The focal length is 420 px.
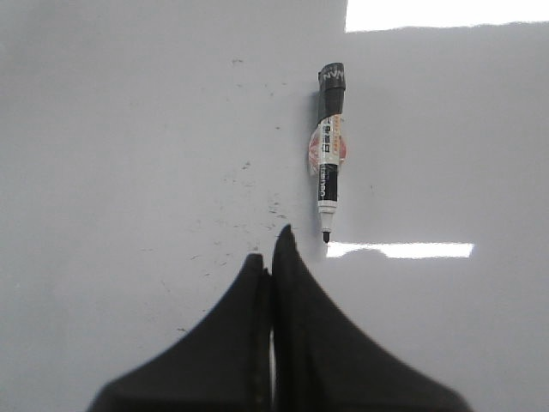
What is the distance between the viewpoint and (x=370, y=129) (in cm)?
35.2

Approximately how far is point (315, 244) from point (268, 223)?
0.134 feet

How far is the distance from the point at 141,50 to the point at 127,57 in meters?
0.014

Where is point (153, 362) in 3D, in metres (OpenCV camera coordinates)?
(-0.019, 0.027, 0.066)

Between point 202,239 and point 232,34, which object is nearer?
point 202,239

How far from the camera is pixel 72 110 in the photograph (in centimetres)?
37.4

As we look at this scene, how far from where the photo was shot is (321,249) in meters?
0.334

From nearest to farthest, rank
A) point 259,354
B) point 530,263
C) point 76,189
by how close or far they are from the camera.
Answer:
1. point 259,354
2. point 530,263
3. point 76,189

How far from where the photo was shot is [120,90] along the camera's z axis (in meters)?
0.375

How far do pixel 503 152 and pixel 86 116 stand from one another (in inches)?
13.88

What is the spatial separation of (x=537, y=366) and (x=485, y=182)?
0.138 metres

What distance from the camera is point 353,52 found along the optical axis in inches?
14.47

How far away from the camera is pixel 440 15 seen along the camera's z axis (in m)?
0.368

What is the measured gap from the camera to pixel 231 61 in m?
0.374

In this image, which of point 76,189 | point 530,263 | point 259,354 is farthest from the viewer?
point 76,189

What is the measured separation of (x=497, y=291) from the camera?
1.042ft

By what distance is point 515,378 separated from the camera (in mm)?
304

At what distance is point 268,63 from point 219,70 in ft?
0.146

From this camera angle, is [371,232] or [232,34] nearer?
[371,232]

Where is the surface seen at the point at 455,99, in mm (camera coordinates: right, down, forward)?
(149, -72, 352)

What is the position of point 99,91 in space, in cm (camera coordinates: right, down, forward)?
(-15.7, -8.5, 37.7)

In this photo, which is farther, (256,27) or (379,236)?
(256,27)

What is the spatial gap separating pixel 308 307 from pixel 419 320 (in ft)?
0.859
